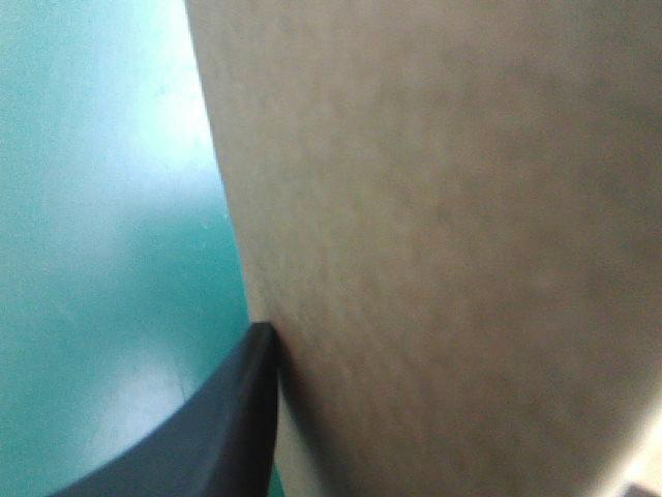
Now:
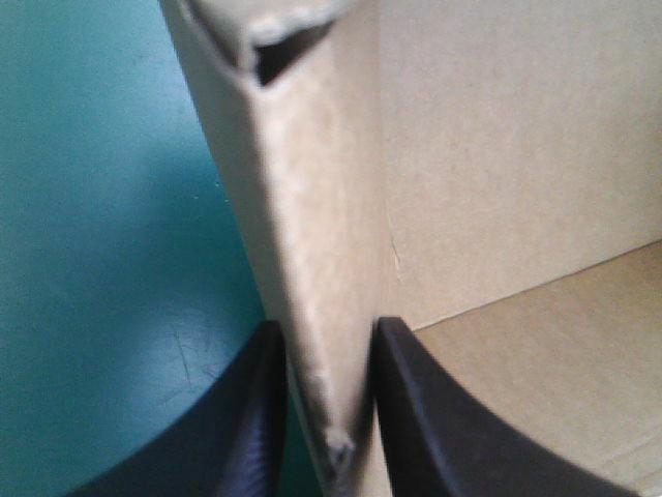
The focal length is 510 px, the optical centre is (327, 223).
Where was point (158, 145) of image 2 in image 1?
[169, 180]
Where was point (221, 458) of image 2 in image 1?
on the gripper
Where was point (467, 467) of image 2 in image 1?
on the gripper
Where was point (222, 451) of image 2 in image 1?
on the gripper
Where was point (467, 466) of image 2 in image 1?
on the gripper
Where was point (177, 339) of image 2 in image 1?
[175, 365]
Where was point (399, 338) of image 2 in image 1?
on the gripper
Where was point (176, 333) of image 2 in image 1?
[175, 360]
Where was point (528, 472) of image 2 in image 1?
on the gripper
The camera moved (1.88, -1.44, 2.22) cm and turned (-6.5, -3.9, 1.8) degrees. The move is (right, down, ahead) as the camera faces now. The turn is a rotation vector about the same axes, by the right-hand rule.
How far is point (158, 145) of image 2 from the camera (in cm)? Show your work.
In image 1: (169, 180)
Lens distortion: small
Without the rotation = (169, 180) rotated by (6.5, 3.9, -1.8) degrees = (202, 127)
Shift in x = 202 - 158 = 44 px
Pixels from centre = 202 - 327 = -125 px
Depth = (focal length * move right - pixels from centre * move ahead) / shift = (510 * 1.88 - (-125) * 2.22) / 44 = (958.8 - (-277.5)) / 44 = 1236.3 / 44 = 28.1 cm
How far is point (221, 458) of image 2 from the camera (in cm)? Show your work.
In image 1: it moves with the camera, so can't triangulate
Depth by eye: about 6.6 cm
